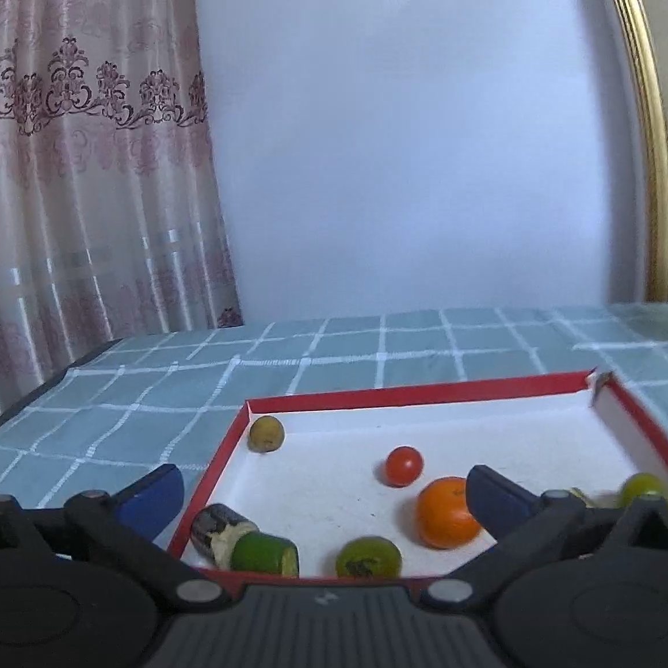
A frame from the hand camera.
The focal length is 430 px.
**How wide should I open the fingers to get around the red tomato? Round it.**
approx. 3 centimeters

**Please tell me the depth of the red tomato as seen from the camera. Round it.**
approx. 28 centimeters

